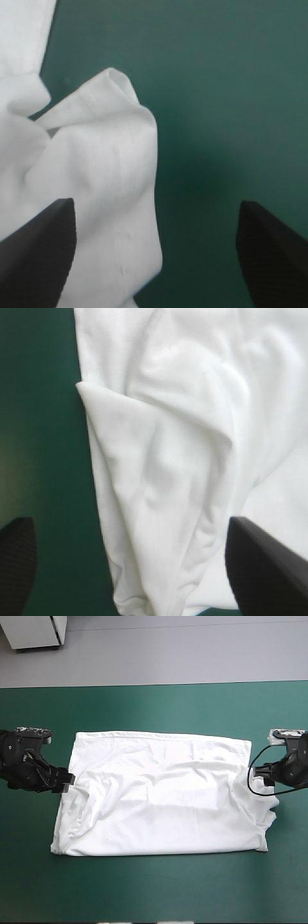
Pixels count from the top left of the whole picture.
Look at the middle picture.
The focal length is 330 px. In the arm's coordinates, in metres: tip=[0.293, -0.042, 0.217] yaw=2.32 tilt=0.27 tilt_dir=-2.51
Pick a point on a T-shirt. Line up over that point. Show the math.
T-shirt: at (186, 462)
Where the gripper would land: (126, 479)
Gap right in the image ~ 0.046 m
Gap up in the image ~ 0.012 m
Image right, in the arm's axes = (cos(yaw), sin(yaw)) = (cos(2.32), sin(2.32)) = (-0.681, 0.732)
Image up, in the arm's axes = (-sin(yaw), cos(yaw)) = (-0.732, -0.681)
Move = gap right * image right + gap up * image up = 0.046 * (-0.681, 0.732) + 0.012 * (-0.732, -0.681) = (-0.040, 0.026) m
Goal = tip + move = (0.293, -0.042) + (-0.040, 0.026) = (0.253, -0.016) m
Length of the move = sqrt((-0.040)**2 + 0.026**2) = 0.048 m
Lined up before moving (within 0.02 m)? 0.048 >= 0.02, so no
